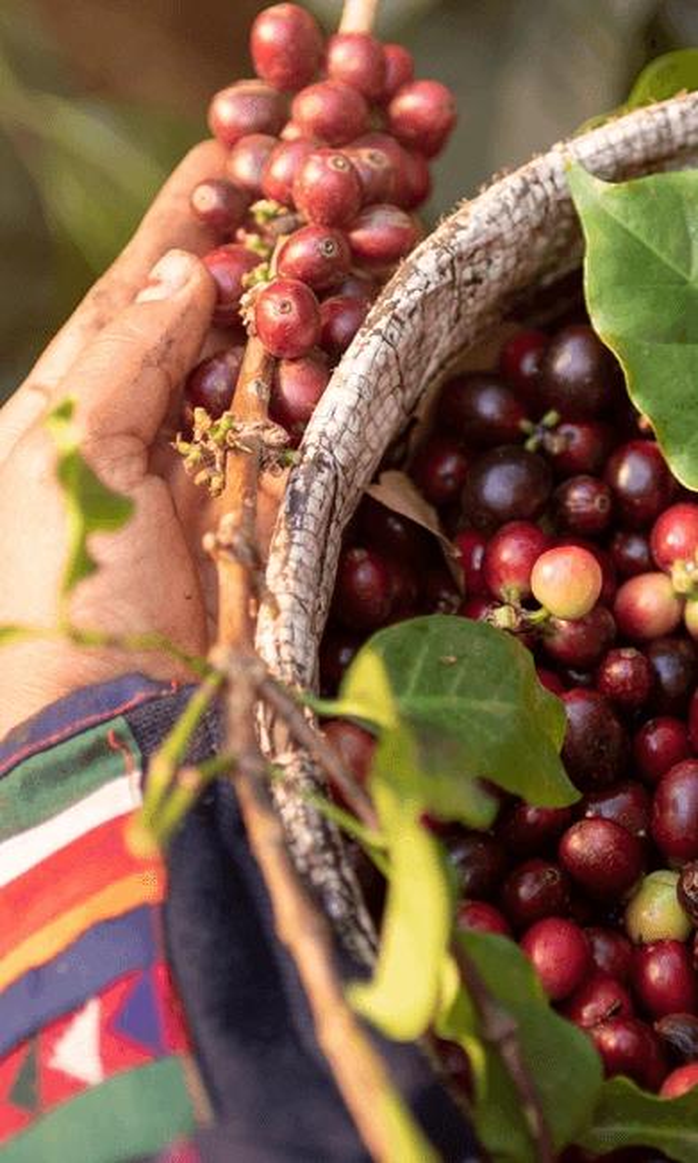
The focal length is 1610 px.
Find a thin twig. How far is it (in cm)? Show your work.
Location: (320, 751)
Edge pixels: (265, 678), (379, 830)
Span in pixels = √((379 - 265)² + (830 - 678)²) = 190 px
Actual span ≈ 2.6 cm
Depth = focal length · actual span / span in pixels = 1610 · 2.6 / 190 = 22.0 cm
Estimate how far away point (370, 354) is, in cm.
29.6
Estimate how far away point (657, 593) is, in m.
0.318
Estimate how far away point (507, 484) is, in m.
0.324
